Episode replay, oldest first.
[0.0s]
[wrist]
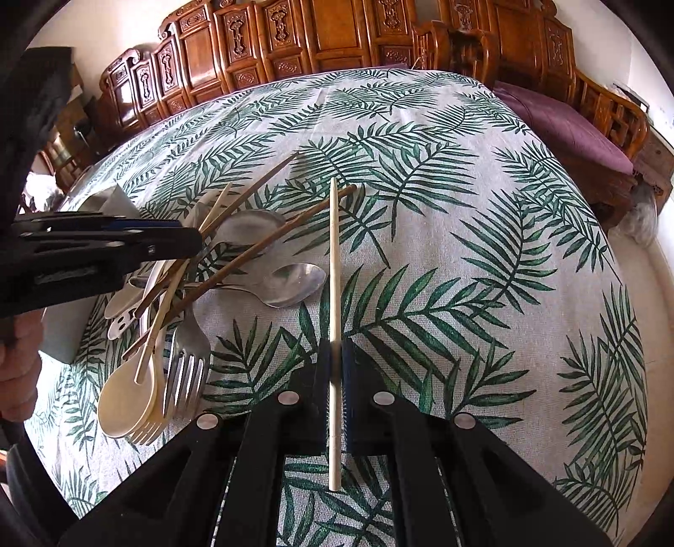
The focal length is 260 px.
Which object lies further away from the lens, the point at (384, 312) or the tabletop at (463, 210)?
tabletop at (463, 210)
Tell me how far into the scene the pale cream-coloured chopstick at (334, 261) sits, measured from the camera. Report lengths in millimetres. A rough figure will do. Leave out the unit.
153
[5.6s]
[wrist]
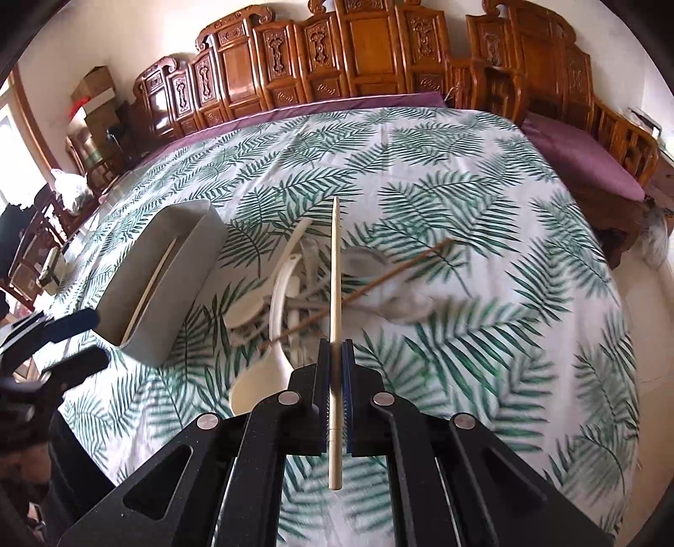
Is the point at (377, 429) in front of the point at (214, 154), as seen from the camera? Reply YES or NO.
YES
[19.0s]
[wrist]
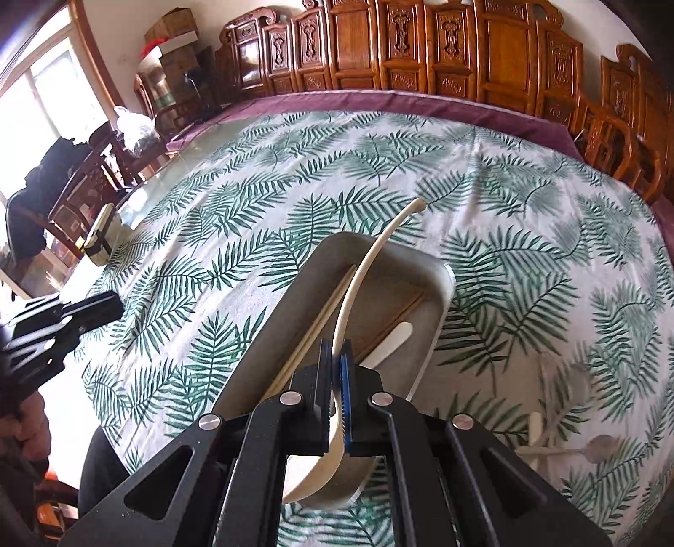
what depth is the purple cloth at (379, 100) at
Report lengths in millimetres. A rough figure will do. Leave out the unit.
835
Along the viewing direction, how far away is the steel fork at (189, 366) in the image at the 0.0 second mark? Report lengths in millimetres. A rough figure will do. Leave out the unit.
128
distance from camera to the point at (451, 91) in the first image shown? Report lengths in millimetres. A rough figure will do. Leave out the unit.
314
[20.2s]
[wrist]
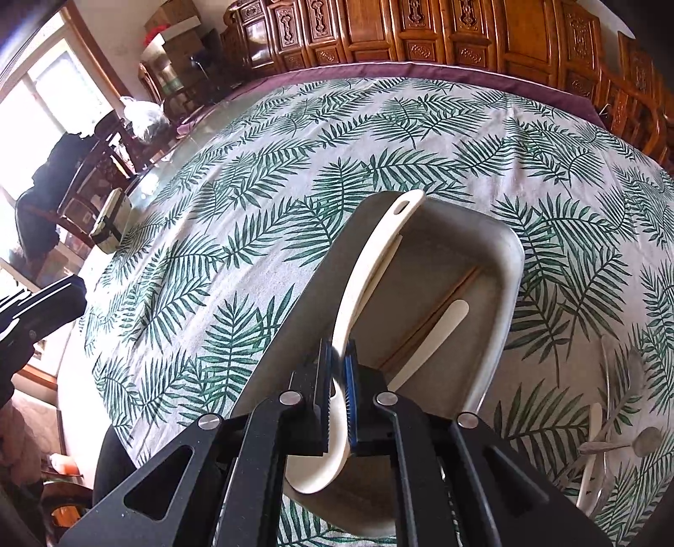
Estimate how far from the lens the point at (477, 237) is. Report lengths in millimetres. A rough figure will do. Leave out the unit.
167
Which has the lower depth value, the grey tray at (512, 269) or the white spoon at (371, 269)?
white spoon
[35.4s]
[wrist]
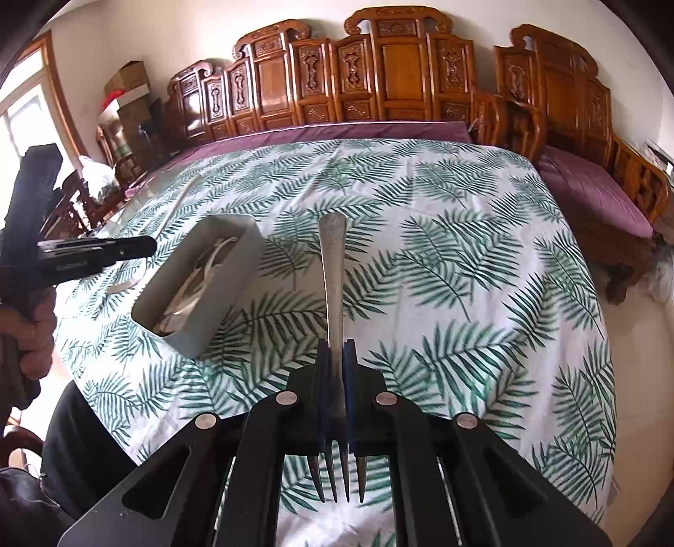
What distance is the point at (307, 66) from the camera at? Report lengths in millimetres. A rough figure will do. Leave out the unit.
991
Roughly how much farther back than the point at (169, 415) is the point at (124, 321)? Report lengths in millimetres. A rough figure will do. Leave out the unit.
108
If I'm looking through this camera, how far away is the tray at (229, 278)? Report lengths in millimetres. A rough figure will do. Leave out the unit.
301
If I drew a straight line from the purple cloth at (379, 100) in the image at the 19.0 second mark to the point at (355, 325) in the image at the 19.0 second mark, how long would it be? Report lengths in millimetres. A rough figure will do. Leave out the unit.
985
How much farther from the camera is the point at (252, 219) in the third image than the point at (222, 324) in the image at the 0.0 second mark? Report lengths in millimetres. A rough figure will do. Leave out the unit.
210
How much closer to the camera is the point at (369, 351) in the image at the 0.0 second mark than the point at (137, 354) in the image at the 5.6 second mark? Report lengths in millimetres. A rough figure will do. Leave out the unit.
63
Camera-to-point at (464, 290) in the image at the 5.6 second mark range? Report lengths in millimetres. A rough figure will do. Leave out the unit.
212
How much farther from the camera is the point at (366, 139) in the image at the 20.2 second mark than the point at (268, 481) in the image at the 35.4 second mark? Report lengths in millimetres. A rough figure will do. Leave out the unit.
268
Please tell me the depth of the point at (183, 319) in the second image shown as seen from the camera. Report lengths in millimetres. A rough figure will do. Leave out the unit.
245
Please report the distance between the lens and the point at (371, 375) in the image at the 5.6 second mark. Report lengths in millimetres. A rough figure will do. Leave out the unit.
96
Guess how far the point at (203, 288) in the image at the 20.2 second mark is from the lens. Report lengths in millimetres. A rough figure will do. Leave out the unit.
264
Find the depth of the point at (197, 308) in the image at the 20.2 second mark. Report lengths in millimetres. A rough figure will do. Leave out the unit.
253
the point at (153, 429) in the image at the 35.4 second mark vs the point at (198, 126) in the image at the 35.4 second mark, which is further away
point at (198, 126) in the image at the 35.4 second mark
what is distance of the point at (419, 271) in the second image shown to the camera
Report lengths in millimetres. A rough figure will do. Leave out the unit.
232
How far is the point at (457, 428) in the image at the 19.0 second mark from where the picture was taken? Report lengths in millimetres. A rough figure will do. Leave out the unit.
62
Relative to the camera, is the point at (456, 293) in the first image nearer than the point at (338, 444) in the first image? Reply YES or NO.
NO
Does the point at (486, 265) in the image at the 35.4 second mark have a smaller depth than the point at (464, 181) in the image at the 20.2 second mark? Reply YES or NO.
NO
